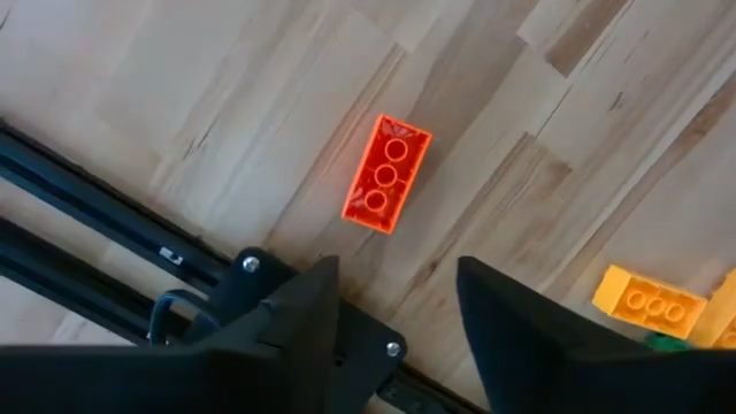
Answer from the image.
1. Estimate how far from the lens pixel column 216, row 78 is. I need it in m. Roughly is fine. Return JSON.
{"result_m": 0.22}
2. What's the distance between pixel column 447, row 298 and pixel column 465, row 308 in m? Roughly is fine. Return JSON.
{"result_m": 0.17}
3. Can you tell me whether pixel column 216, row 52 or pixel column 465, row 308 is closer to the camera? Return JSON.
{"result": "pixel column 465, row 308"}
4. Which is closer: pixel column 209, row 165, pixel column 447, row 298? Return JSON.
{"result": "pixel column 209, row 165"}
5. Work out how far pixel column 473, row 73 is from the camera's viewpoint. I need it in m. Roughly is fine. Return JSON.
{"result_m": 0.23}
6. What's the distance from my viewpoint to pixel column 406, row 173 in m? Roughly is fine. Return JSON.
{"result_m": 0.22}
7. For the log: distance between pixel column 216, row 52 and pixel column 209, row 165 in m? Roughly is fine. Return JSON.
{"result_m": 0.07}
